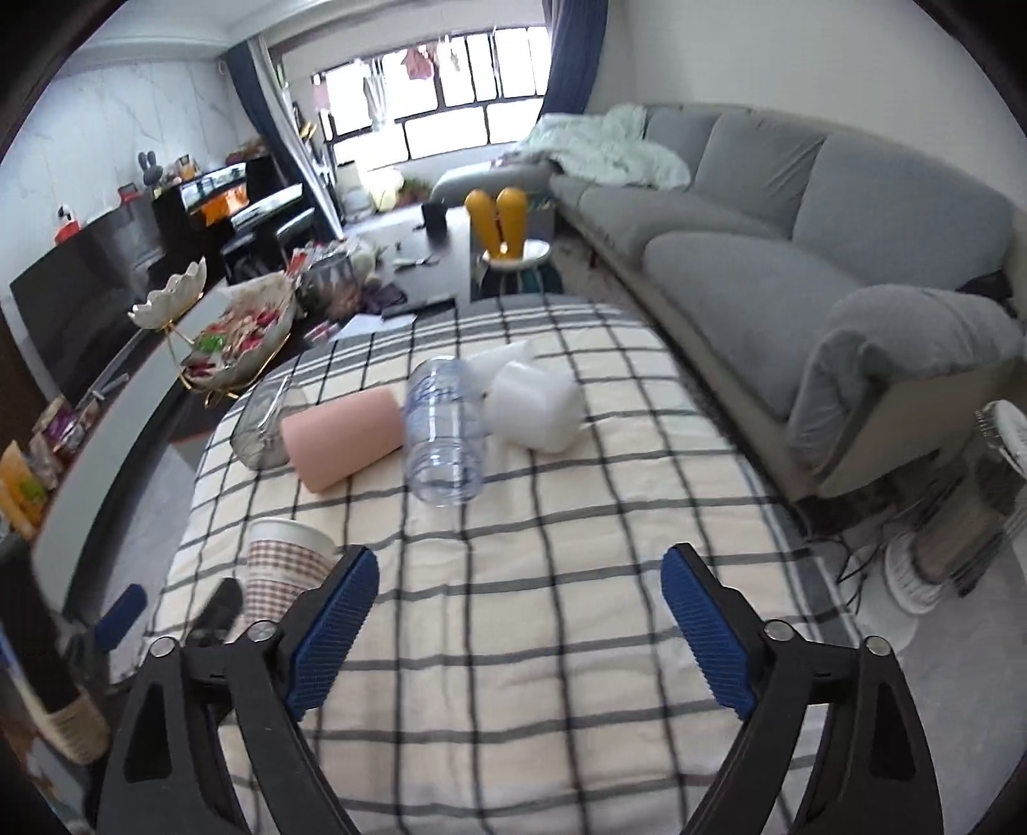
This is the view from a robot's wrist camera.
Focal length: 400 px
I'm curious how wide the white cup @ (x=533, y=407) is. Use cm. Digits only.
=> 8.0
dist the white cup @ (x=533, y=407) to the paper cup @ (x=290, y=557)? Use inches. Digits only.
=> 8.3
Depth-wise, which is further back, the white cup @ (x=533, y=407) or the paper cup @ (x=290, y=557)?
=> white cup
